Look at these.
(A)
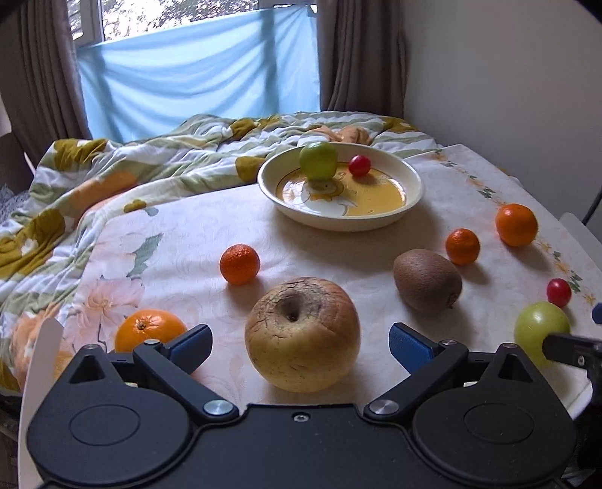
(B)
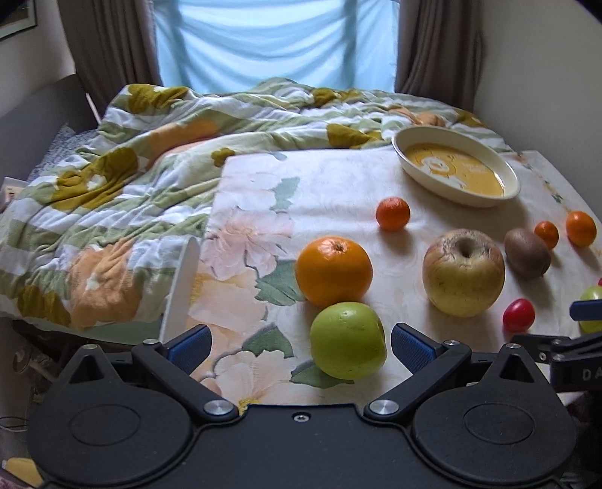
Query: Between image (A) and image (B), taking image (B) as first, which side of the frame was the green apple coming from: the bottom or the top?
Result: the bottom
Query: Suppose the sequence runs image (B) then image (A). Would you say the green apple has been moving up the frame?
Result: yes
